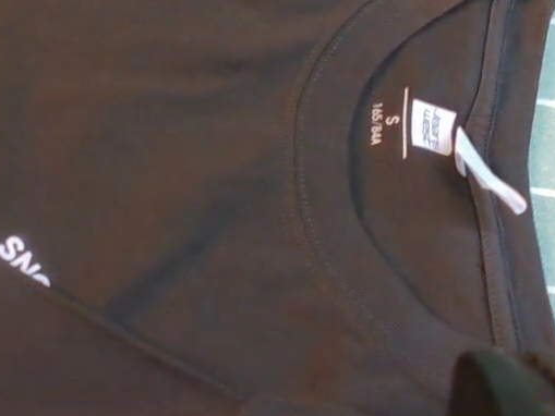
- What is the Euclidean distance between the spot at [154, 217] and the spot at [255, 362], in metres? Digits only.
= 0.064
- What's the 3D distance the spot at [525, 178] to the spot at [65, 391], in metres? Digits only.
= 0.199
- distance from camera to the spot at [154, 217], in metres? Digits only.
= 0.365
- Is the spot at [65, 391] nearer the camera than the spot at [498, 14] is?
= Yes
